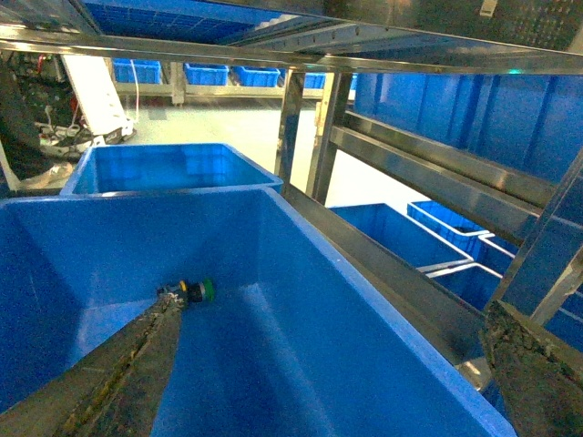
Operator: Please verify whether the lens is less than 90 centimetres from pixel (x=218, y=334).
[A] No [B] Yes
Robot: [B]
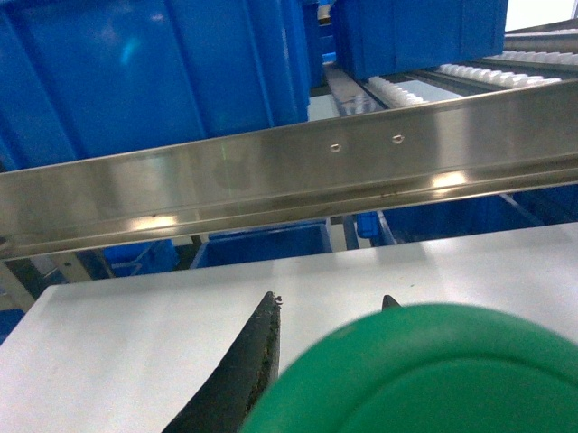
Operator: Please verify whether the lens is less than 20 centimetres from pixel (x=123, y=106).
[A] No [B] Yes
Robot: [A]
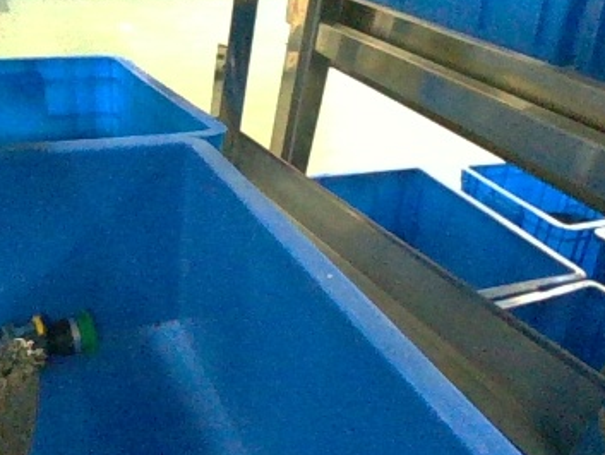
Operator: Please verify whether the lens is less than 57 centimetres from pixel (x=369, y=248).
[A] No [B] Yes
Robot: [A]
